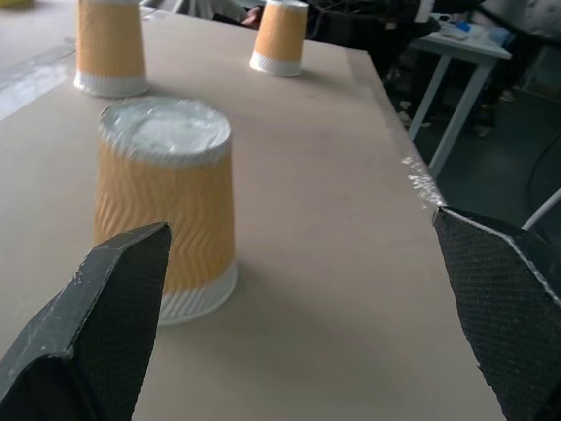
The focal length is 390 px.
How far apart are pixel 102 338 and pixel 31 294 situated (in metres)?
0.135

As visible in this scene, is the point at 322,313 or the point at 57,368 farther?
the point at 322,313

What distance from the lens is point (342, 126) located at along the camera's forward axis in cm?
40.7

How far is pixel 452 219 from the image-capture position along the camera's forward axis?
96 millimetres

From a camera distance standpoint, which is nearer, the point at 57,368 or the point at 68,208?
the point at 57,368

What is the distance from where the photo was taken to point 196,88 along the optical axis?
0.416 metres

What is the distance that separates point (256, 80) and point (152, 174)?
0.368m

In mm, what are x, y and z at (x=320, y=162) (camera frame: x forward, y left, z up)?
(334, -34, 41)

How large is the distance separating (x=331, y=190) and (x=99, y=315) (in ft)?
0.816

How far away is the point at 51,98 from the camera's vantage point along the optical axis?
33.8cm

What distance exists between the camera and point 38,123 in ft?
0.975

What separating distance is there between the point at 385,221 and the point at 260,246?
4.00 inches

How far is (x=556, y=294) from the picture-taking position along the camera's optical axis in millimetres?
63

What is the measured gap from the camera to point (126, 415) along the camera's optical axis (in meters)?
0.069

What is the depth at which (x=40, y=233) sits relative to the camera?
200 mm

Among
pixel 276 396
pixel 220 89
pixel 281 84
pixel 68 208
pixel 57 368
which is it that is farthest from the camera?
pixel 281 84

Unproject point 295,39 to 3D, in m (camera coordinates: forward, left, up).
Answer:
(0.495, -0.019, 0.217)

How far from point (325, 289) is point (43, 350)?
0.553 feet

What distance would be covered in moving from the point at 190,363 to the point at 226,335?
0.021 meters

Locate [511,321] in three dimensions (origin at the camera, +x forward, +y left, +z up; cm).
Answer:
(7.3, -4.3, -2.1)

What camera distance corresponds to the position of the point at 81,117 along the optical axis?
31.8cm

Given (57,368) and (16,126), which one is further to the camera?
(16,126)

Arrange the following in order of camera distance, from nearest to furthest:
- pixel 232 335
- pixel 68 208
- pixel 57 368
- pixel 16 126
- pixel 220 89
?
pixel 57 368, pixel 232 335, pixel 68 208, pixel 16 126, pixel 220 89
